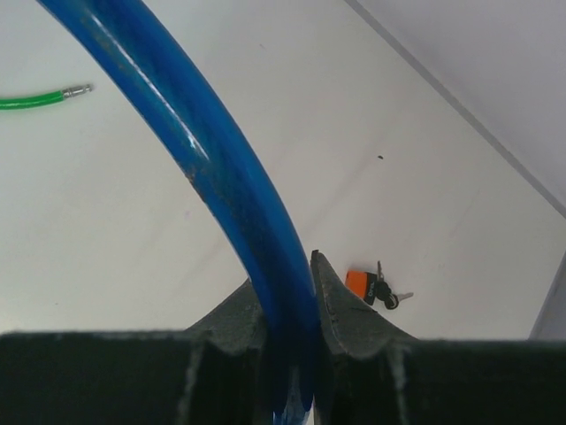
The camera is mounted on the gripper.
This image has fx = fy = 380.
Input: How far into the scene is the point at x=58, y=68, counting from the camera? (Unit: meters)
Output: about 0.488 m
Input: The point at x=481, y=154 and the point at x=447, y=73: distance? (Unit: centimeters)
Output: about 15.6 cm
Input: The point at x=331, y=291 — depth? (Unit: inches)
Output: about 3.9 in
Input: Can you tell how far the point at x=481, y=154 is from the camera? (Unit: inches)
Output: about 26.4 in
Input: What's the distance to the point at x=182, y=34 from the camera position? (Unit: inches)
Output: about 21.4 in
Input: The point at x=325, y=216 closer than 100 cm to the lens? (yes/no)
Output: yes
